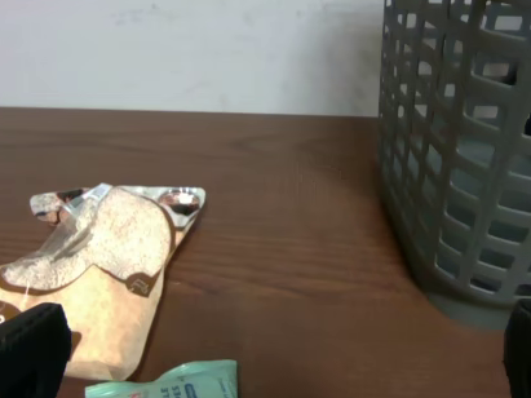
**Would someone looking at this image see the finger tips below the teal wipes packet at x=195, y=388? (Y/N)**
N.

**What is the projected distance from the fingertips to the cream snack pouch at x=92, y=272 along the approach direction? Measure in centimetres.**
About 17.7 centimetres.

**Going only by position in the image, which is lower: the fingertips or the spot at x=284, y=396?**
In the image, the spot at x=284, y=396 appears lower than the fingertips.

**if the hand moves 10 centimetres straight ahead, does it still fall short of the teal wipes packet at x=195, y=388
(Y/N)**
N

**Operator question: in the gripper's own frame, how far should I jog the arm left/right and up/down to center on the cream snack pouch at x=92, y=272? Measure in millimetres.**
To line the gripper up with the cream snack pouch at x=92, y=272 in its own frame, it should move 128 millimetres to the left and 124 millimetres down.

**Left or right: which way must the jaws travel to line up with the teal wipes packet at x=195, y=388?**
left

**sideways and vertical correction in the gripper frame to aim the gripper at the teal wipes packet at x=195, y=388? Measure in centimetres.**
Go 3.8 centimetres to the left and 12.8 centimetres down.

